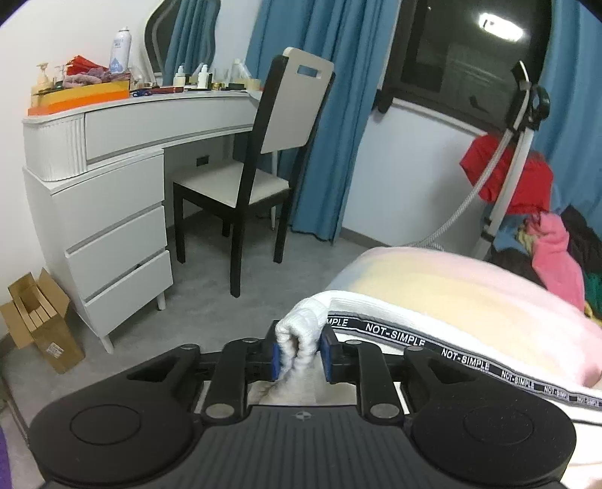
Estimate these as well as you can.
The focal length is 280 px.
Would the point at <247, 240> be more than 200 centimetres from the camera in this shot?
no

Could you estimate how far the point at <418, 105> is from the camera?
about 117.9 centimetres

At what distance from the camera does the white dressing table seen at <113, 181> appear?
about 57.6 centimetres

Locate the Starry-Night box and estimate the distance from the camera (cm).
not found

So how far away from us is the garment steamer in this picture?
about 71.5 centimetres

